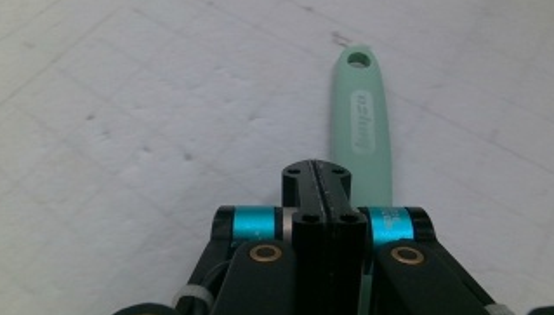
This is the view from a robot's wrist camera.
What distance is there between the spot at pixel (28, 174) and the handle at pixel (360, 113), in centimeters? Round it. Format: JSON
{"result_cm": 11}
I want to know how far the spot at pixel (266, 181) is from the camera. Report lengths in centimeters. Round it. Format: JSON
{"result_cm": 12}
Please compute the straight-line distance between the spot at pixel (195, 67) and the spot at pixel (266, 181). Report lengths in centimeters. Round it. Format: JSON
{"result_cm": 5}
